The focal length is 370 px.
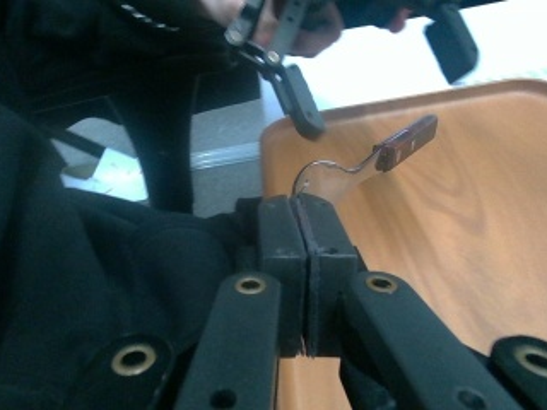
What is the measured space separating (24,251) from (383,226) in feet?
0.767

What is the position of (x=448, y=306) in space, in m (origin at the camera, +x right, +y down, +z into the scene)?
(0.101, 0.059, 0.218)

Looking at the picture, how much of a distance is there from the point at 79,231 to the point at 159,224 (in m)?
0.057

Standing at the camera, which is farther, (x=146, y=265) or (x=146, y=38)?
(x=146, y=38)

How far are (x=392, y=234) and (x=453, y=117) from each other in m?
0.148

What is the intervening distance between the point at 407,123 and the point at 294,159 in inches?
4.25

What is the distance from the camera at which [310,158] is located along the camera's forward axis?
32.6cm

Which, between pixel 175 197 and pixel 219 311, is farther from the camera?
pixel 175 197

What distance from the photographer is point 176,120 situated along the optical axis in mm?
457

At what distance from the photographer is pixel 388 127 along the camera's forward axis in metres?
0.339

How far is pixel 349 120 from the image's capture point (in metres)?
0.353

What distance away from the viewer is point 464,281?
0.746 ft

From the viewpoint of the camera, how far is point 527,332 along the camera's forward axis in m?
0.202

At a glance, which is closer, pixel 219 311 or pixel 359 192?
pixel 219 311

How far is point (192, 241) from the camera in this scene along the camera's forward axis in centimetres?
27.0

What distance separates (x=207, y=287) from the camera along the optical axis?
24.2 cm

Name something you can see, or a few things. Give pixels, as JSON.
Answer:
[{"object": "handle", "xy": [405, 144]}]

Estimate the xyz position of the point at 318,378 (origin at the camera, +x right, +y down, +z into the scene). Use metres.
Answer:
(0.024, 0.094, 0.202)
